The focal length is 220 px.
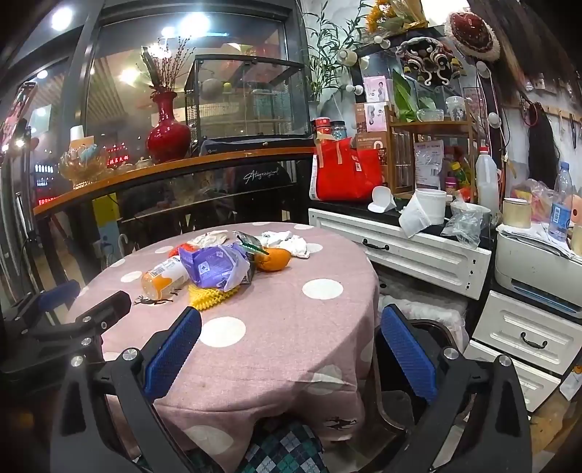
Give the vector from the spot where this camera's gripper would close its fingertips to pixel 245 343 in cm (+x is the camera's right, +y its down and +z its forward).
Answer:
(-6.2, 9.3, 14.0)

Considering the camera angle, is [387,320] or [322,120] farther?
[322,120]

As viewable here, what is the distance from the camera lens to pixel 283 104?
1.22 metres

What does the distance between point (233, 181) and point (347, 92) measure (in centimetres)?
97.5

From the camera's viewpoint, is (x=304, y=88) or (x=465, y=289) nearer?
(x=465, y=289)

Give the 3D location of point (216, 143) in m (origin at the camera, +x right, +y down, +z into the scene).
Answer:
(-0.296, -0.398, 0.779)

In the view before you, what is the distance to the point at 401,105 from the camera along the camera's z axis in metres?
0.66

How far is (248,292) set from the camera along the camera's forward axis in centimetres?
39.0

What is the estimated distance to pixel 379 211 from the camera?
720 mm

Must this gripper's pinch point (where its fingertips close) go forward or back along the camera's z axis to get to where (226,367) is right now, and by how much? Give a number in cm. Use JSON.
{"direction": "forward", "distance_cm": 10.0}

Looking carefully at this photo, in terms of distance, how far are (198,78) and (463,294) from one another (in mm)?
1320

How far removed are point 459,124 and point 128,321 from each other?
1012 millimetres

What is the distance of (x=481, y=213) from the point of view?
41.4 cm

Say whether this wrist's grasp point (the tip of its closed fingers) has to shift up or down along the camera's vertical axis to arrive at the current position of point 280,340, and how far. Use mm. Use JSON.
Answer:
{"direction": "down", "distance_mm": 88}

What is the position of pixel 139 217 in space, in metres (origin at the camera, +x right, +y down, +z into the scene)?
(-1.021, -0.185, 1.239)

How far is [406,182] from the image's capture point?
976 millimetres

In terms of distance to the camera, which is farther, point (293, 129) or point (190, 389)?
point (293, 129)

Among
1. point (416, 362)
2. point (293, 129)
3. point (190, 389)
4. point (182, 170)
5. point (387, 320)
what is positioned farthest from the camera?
point (293, 129)

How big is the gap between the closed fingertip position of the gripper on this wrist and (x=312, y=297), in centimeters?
24.1

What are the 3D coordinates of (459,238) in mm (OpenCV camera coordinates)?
(420, -15, 444)

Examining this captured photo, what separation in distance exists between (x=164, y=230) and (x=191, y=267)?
1.20m

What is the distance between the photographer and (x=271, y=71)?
3.213 ft

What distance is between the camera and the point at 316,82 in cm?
111.6

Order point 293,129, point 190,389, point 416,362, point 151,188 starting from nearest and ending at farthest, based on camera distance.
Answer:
point 416,362 → point 190,389 → point 293,129 → point 151,188

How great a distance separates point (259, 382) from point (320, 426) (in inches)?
9.71

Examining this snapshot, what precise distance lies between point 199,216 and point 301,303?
133.3cm

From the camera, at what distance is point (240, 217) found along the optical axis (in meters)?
1.56
